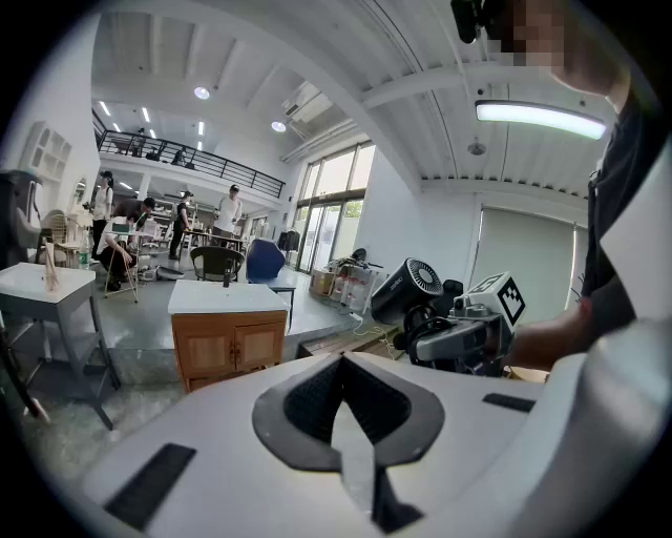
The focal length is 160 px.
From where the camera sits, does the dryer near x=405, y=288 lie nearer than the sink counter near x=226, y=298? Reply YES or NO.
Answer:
YES.
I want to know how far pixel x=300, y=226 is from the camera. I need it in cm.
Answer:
576.0 centimetres.
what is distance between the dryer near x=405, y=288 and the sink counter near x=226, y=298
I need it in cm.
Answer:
90.1 centimetres.
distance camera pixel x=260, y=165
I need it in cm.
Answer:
559.6 centimetres.
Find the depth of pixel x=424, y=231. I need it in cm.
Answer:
258.1 centimetres.
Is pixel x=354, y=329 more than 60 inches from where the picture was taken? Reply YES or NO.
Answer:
YES.
